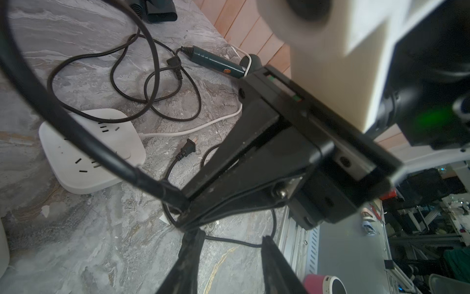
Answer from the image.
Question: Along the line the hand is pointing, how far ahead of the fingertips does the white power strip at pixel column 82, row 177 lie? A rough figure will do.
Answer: 10 cm.

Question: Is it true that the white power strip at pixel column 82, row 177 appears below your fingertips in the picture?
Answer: No.

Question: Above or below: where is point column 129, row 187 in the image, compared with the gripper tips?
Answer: Above.

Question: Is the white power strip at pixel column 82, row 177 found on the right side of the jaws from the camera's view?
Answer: No.

